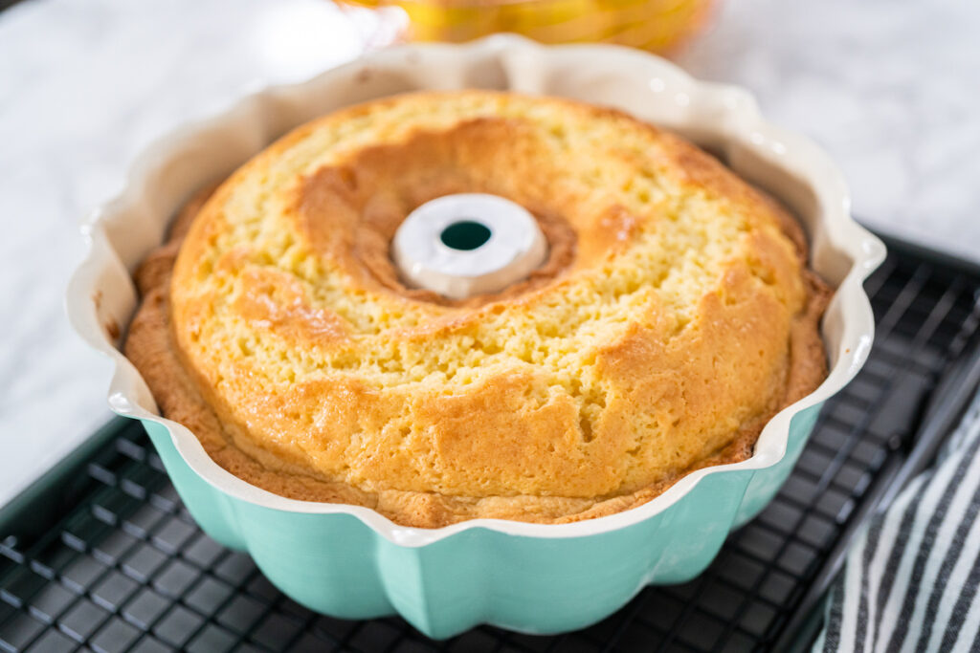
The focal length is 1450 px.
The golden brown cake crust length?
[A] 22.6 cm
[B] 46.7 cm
[A]
